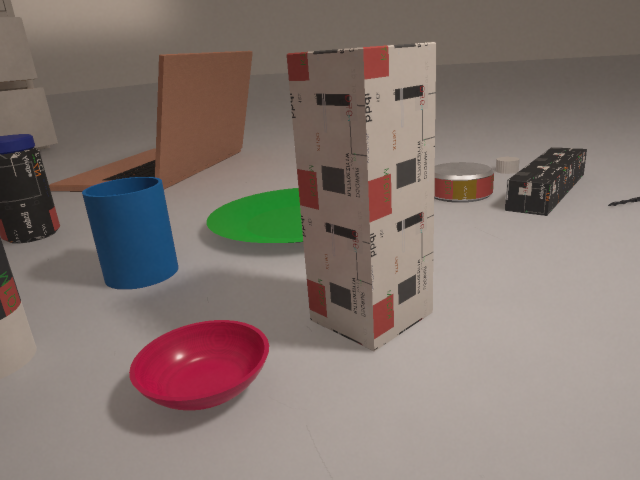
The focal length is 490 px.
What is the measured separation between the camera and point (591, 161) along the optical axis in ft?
2.530

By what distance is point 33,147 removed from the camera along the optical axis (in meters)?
0.588

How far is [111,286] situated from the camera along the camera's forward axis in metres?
0.455

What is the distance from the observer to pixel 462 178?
608 mm

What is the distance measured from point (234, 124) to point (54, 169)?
40.0cm

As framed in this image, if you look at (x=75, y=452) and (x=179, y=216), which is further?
(x=179, y=216)

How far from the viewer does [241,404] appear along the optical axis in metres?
0.289

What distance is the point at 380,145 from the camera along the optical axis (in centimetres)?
28.7

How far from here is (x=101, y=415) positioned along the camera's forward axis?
28.9 centimetres

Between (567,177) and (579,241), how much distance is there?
0.526 feet

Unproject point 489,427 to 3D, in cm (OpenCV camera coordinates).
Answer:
(9.0, 9.9, 25.8)

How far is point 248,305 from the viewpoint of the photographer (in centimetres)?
40.4

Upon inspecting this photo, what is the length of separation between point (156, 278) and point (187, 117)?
0.430 m

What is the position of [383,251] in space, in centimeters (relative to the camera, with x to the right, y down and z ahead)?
(4.1, 0.7, 31.2)

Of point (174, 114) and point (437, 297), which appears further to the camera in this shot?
point (174, 114)

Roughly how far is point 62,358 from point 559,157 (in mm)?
618

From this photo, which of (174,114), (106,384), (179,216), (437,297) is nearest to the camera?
(106,384)
